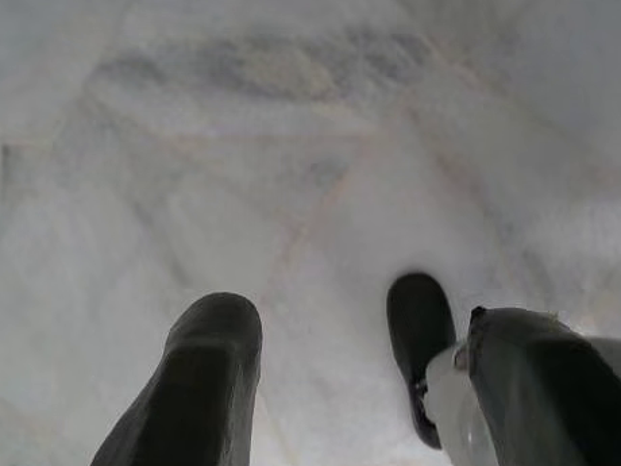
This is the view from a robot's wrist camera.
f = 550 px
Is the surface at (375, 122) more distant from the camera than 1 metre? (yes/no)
No.
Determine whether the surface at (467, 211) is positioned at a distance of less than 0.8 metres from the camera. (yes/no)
Yes.
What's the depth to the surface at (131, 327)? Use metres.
0.67
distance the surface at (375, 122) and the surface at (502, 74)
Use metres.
0.15
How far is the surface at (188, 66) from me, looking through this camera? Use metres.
0.66
